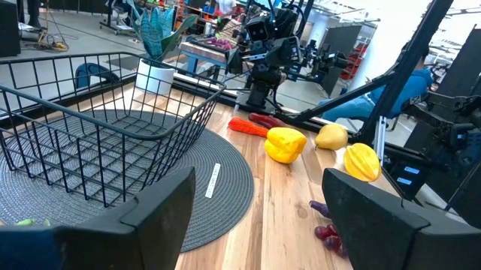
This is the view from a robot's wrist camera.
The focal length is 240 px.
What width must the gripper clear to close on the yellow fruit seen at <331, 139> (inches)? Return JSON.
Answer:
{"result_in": 3.1}
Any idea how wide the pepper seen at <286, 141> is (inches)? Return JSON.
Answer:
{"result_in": 3.1}
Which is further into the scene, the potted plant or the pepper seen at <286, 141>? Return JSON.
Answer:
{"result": "potted plant"}
